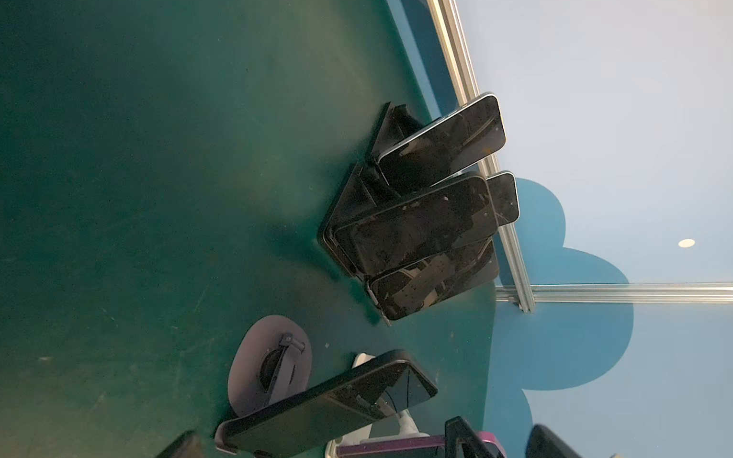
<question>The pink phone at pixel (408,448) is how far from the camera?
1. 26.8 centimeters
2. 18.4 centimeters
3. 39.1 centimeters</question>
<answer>1.</answer>
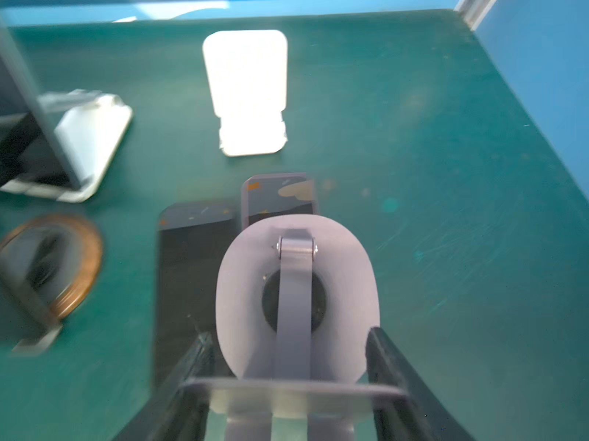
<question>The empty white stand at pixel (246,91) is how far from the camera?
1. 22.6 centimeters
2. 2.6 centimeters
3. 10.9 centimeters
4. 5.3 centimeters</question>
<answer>1.</answer>
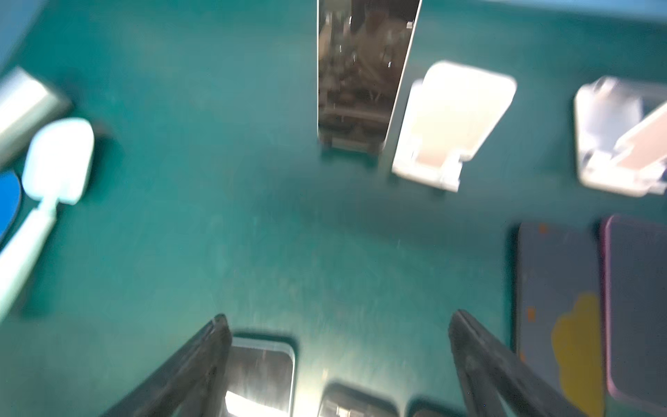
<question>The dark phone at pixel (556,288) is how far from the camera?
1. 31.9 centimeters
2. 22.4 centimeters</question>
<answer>2.</answer>
